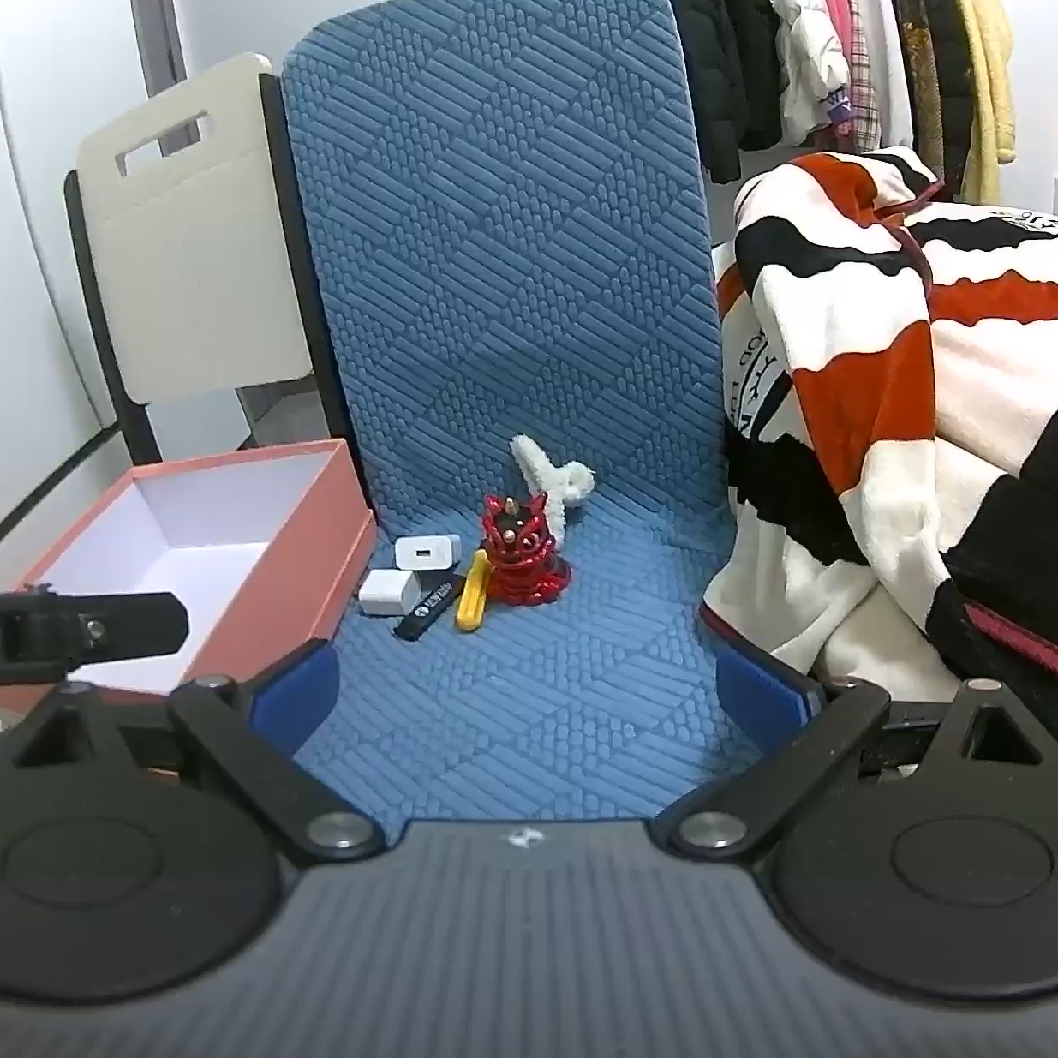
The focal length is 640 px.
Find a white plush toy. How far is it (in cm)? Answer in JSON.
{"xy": [568, 485], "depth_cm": 58.1}
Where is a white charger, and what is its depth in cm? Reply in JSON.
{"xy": [415, 554], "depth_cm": 55.9}
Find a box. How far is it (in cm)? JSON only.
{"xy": [154, 534], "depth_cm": 67.5}
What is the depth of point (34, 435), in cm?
70.3
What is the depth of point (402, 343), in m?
0.540
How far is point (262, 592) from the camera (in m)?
0.464
